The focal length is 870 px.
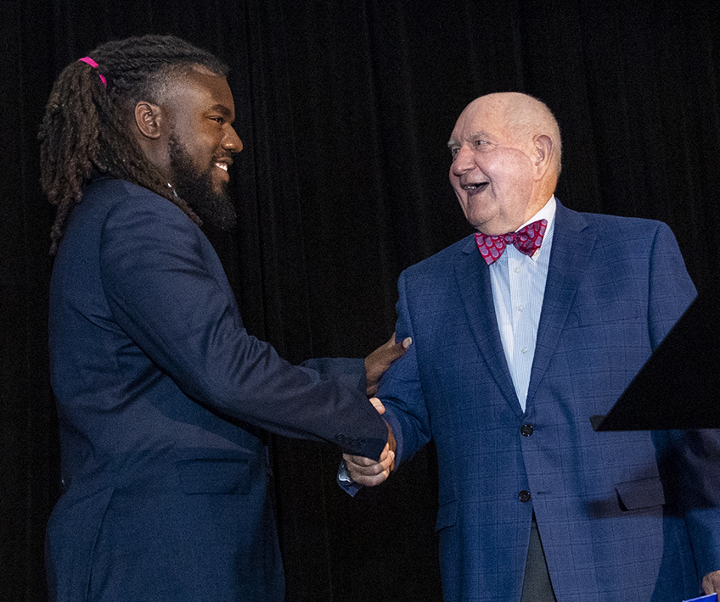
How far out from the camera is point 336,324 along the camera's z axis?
12.2 feet

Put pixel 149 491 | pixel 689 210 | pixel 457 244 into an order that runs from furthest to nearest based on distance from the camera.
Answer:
pixel 689 210 → pixel 457 244 → pixel 149 491

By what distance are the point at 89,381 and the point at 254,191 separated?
2.01m

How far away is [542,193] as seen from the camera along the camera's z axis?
2.37m

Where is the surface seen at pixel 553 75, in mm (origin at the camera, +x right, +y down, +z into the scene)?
(895, -1045, 4038)

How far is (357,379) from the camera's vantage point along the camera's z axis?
2105 mm

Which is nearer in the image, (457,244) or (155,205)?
(155,205)

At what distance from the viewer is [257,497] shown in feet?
5.96

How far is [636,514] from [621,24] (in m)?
2.98

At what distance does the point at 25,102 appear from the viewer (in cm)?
366

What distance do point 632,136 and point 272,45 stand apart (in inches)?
67.4

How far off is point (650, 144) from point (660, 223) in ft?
7.00

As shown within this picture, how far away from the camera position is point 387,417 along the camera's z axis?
7.31 feet

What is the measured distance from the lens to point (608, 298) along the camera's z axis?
2.04m

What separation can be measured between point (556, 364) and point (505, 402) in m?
0.15

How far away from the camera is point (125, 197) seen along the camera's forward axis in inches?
74.3

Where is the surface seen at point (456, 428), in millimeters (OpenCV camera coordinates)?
(228, 303, 2065)

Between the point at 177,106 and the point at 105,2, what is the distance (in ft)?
6.13

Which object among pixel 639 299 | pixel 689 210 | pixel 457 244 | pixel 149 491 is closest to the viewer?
pixel 149 491

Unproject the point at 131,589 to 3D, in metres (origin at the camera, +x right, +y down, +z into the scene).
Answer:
(-0.44, 0.55, 1.67)

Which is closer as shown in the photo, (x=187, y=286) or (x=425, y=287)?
(x=187, y=286)

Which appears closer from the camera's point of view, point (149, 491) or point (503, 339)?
point (149, 491)

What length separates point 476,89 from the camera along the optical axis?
396 centimetres
